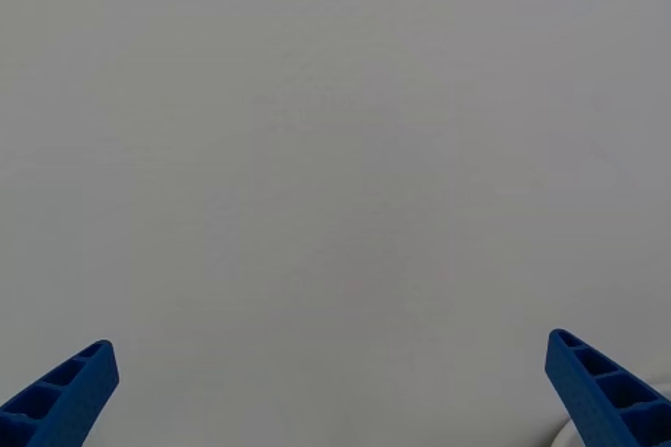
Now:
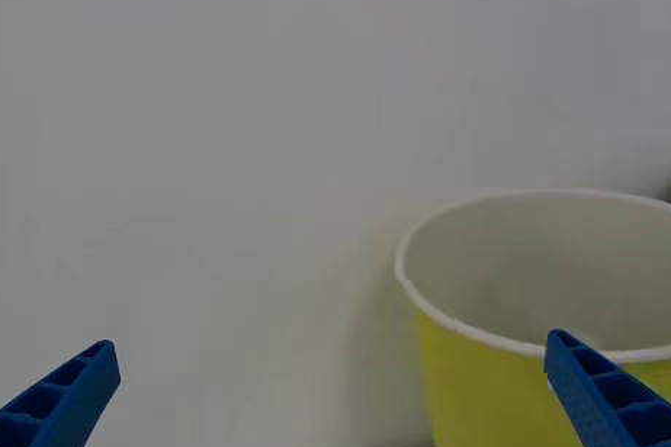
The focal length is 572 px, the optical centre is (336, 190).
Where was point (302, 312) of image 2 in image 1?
out of view
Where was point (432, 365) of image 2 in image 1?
out of view
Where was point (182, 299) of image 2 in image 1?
out of view
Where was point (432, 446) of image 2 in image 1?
out of view
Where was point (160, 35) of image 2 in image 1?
out of view
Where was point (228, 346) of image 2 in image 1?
out of view
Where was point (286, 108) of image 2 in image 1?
out of view
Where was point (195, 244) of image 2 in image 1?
out of view
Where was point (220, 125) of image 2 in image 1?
out of view
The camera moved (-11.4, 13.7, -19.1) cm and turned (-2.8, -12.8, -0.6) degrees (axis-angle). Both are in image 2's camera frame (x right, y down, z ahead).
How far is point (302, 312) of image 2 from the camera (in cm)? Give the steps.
Same point in image 1: out of view, so can't triangulate
Depth ≈ 45.1 cm
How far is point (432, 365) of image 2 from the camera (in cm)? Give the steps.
Same point in image 1: out of view, so can't triangulate
Depth ≈ 33.8 cm
